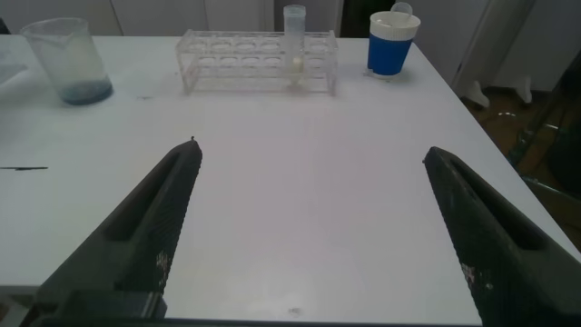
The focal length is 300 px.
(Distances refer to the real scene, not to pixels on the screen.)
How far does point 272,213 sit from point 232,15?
108.2 cm

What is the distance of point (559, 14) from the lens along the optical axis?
4.903 feet

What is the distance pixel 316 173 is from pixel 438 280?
16.1cm

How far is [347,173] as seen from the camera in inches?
13.48

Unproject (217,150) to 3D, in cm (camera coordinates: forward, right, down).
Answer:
(37.1, -8.9, -2.1)

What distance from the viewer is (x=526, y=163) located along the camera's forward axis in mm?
1403

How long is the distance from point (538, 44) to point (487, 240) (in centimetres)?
212.4

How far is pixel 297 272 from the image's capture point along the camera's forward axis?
0.841ft

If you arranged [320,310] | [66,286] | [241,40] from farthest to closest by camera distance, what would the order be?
[241,40]
[320,310]
[66,286]

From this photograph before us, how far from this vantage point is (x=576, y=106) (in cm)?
153.3

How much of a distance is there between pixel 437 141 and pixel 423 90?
13.3 cm

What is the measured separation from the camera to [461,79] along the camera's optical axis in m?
1.555

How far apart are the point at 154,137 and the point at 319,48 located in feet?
0.928

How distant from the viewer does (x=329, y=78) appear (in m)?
0.469

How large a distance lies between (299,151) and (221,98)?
171 mm

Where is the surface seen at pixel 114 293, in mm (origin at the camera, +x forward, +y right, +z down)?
(63, -38, 28)

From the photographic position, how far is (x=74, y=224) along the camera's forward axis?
0.291m

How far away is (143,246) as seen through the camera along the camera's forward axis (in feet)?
0.255

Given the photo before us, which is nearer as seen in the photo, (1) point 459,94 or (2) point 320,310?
(2) point 320,310

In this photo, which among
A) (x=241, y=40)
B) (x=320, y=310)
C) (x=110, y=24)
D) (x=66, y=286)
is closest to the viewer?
(x=66, y=286)

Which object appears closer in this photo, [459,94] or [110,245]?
[110,245]

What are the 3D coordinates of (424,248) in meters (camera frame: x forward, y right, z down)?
(0.273, 0.127, 0.076)

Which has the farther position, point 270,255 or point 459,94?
point 459,94
